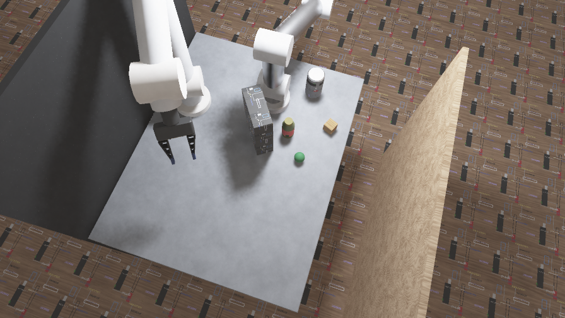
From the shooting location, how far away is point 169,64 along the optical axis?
2.917 feet

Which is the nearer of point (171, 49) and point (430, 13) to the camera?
point (171, 49)

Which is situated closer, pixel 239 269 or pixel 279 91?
pixel 239 269

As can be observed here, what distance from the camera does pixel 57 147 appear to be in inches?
37.81

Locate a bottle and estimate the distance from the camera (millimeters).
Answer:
[288, 128], 1285 millimeters

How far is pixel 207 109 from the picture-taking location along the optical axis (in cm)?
138.8

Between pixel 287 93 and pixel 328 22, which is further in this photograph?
pixel 328 22

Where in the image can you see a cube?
(330, 126)

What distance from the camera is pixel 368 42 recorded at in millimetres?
2374

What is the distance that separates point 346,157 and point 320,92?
0.74 meters

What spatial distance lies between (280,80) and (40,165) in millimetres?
757

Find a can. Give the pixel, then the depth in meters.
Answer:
(314, 82), 1.314 meters

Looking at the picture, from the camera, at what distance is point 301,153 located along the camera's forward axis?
4.249 ft

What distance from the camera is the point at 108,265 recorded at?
181.9cm

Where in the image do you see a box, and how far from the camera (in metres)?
[258, 118], 1.129 metres

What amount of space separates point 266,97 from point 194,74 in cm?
27.7

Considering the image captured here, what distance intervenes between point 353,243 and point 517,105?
54.40 inches

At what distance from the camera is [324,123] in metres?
1.34

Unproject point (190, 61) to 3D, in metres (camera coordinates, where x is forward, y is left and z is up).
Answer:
(1.189, 0.309, 0.326)

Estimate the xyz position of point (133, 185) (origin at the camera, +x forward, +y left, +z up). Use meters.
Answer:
(1.274, 0.535, -0.096)

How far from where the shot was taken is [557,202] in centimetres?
198.9
